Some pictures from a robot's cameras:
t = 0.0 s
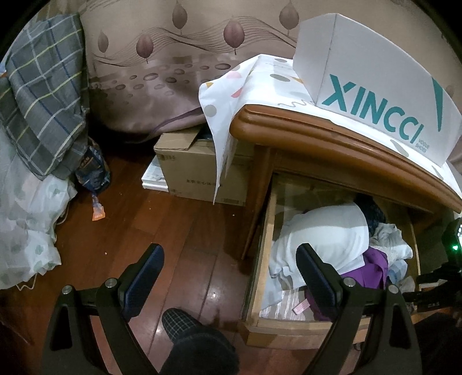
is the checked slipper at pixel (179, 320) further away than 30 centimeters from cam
Yes.

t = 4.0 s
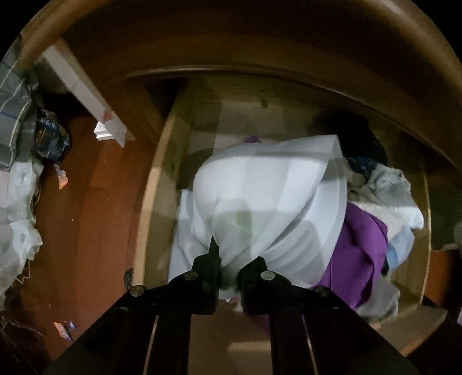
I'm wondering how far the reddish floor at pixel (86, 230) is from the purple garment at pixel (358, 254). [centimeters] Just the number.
67.5

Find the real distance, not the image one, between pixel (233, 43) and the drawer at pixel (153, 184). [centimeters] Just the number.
11.9

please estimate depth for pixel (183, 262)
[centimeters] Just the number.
17.8

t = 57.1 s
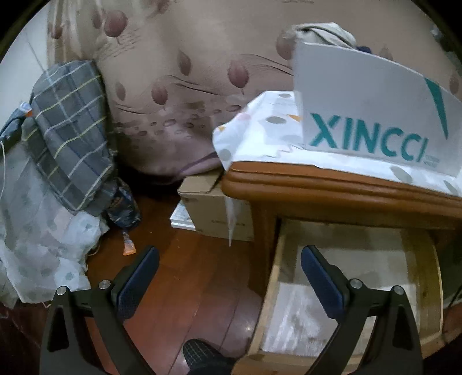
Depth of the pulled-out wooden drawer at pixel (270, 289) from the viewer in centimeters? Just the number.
22.0

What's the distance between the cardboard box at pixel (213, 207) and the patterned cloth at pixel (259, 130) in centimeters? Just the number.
37.3

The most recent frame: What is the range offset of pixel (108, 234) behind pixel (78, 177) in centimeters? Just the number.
28.5

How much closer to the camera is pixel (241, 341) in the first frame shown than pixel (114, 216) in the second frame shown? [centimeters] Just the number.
7.3

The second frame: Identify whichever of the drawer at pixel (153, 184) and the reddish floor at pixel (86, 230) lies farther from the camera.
reddish floor

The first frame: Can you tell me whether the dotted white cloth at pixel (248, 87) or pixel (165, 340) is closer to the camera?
dotted white cloth at pixel (248, 87)

